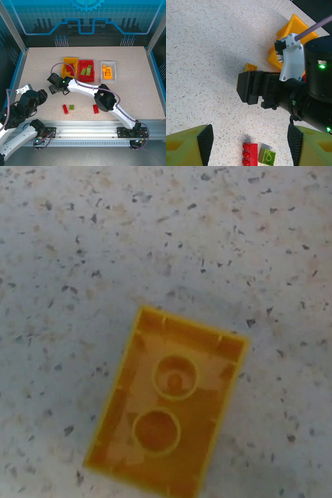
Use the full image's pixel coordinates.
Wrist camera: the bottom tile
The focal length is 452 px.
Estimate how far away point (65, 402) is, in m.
0.147
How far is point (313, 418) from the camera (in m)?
0.139
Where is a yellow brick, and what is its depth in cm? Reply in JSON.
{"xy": [166, 404], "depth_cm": 13.3}
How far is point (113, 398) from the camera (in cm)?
12.6
